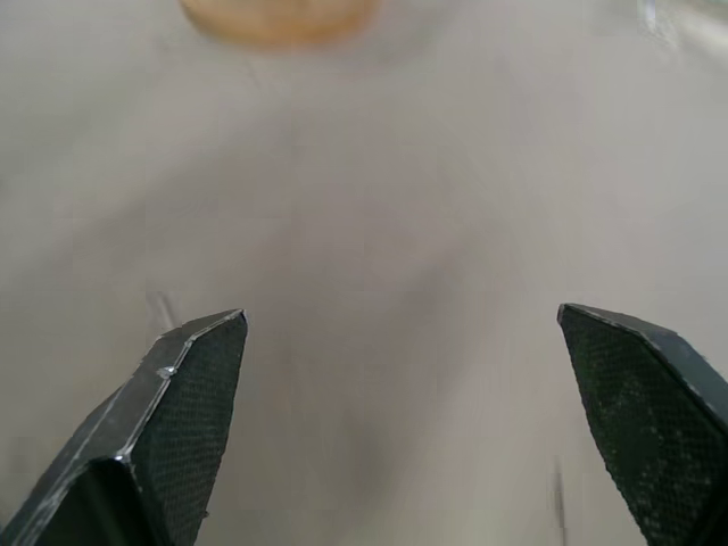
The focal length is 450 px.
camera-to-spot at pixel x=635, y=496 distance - 73mm.
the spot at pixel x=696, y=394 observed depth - 62mm.
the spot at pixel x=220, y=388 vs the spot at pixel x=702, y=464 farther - The spot at pixel x=220, y=388.
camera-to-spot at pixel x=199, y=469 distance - 73mm.
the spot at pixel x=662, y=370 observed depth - 68mm.
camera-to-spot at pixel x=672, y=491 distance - 66mm.
